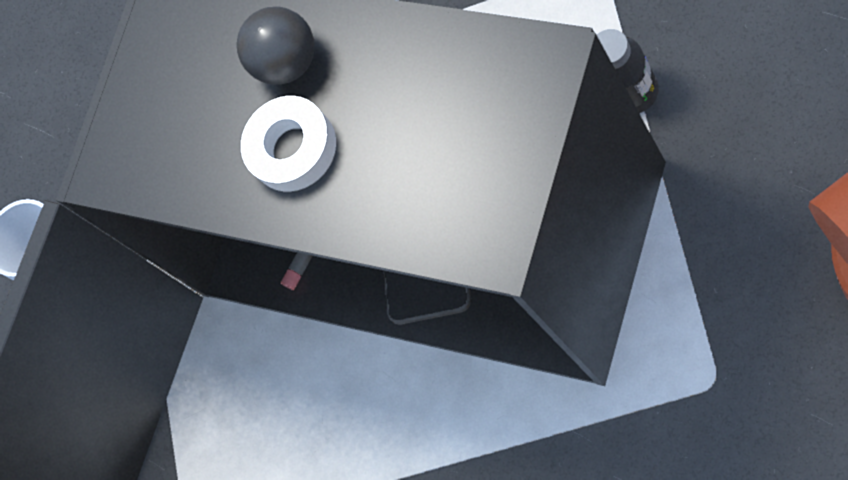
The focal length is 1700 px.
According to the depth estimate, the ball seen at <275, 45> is 1.21 m from the camera.
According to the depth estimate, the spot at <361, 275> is 1.47 m from the camera.
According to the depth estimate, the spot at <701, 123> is 1.42 m from the camera.
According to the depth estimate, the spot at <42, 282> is 1.29 m from the camera.
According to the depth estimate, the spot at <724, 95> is 1.42 m from the camera.
